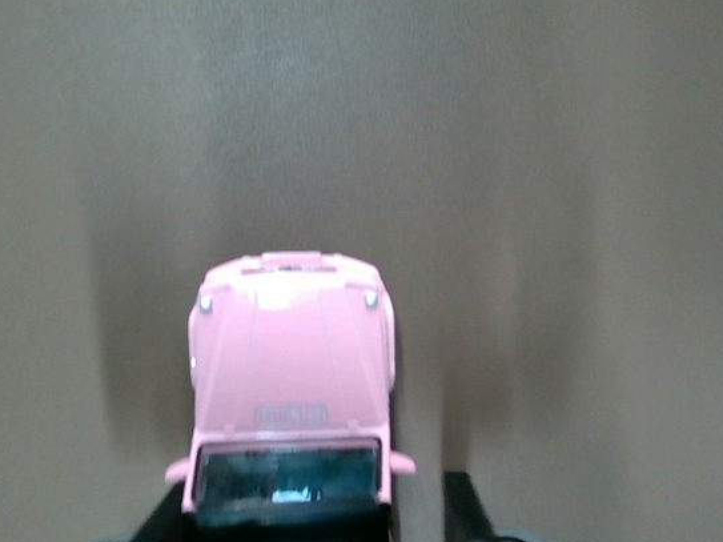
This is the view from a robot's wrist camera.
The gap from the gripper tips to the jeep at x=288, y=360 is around 66 mm.
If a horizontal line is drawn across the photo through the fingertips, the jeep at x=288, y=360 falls above it.
